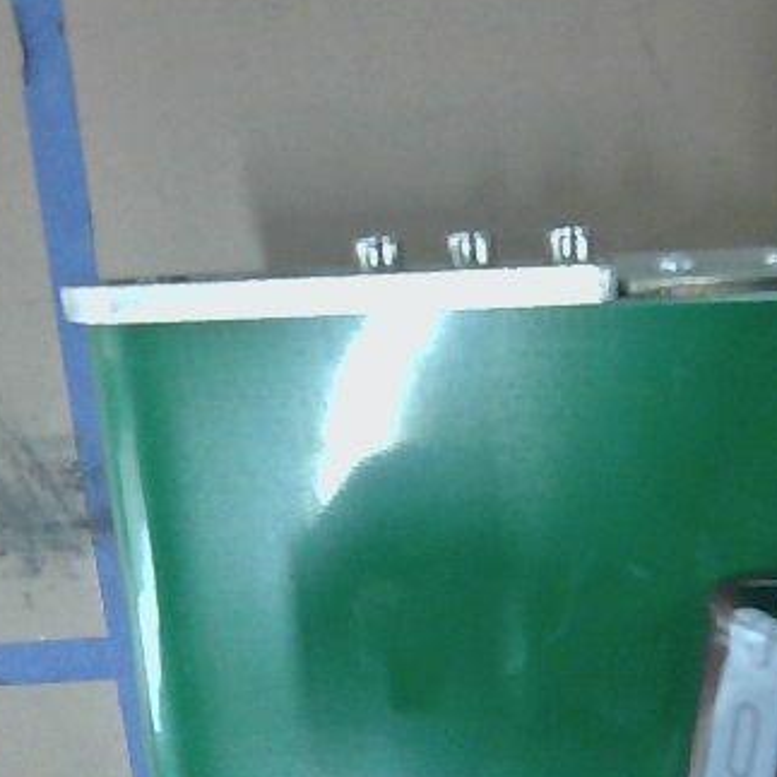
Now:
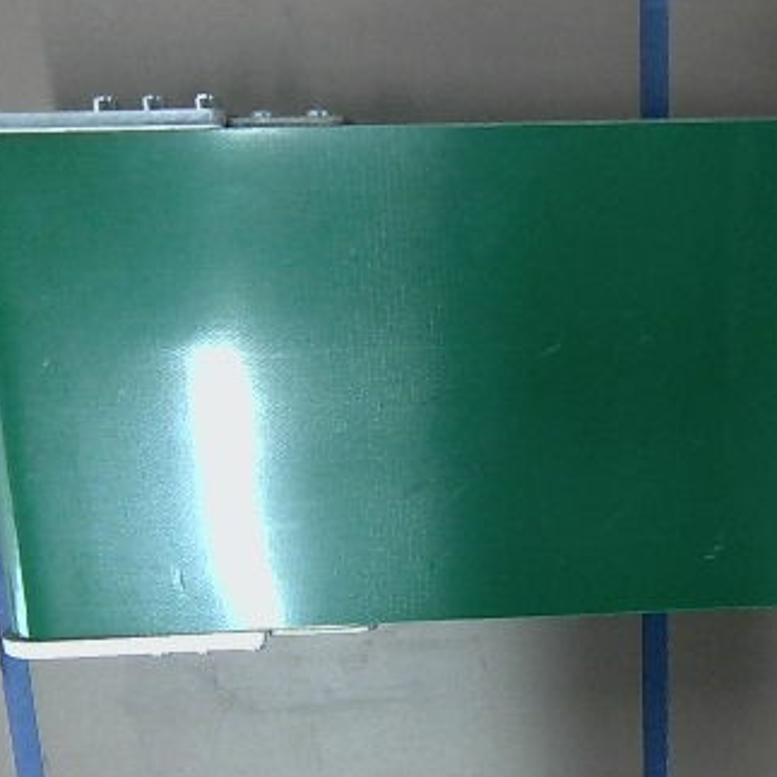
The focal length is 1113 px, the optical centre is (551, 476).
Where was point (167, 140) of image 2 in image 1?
[501, 326]
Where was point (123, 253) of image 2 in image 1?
[411, 533]
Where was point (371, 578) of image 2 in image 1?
out of view
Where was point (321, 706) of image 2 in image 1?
out of view
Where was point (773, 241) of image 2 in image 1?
out of view
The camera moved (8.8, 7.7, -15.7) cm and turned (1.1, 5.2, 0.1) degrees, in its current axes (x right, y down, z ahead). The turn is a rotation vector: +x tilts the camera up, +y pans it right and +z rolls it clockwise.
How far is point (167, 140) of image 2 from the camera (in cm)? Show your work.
In image 1: (501, 326)
Lens distortion: small
Corrected for the turn = (501, 326) rotated by (-1.1, -5.2, -0.1) degrees = (399, 347)
Parallax in x = 399 − 167 = 232 px
Pixels from centre = 399 − 551 = -152 px
Depth = (focal length × move right − pixels from centre × move ahead) / parallax = (1113 × 8.8 − (-152) × (-15.7)) / 232 = (9794.4 − 2386.4) / 232 = 7408 / 232 = 31.9 cm
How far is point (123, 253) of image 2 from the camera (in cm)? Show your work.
In image 1: (411, 533)
Lens distortion: small
Corrected for the turn = (411, 533) rotated by (-1.1, -5.2, -0.1) degrees = (307, 556)
Parallax in y = 556 − 253 = 303 px
Pixels from centre = 556 − 476 = 80 px
Depth = (focal length × move down − pixels from centre × move ahead) / parallax = (1113 × 7.7 − 80 × (-15.7)) / 303 = (8570.1 − (-1256)) / 303 = 9826.1 / 303 = 32.4 cm
